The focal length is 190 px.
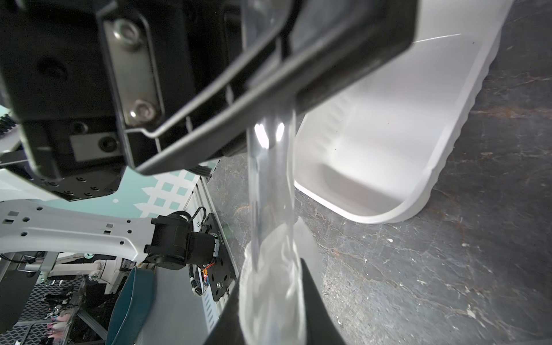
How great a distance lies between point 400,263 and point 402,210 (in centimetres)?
7.9

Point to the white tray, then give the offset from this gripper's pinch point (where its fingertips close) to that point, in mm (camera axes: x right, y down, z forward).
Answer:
(418, 191), offset (115, -33, 56)

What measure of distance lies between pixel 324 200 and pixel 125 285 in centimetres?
85.0

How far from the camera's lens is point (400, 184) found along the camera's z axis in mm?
220

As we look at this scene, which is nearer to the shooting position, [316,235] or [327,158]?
[316,235]

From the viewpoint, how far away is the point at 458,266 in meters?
0.17

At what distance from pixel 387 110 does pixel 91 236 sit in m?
0.47

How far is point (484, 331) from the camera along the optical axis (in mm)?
147

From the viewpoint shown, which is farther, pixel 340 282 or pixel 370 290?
pixel 340 282

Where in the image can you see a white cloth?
(268, 268)

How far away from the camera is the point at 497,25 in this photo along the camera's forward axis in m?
0.15

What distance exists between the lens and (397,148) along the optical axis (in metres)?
0.23

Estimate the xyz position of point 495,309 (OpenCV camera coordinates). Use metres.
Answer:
(0.170, 0.101, 0.146)

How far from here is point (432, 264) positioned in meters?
0.18

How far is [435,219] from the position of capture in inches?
7.40

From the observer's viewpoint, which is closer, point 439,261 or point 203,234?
point 439,261

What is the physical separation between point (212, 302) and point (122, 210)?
0.44 m

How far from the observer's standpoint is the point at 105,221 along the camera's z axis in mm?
317

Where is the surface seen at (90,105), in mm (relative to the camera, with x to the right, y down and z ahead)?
(-62, -20, 66)
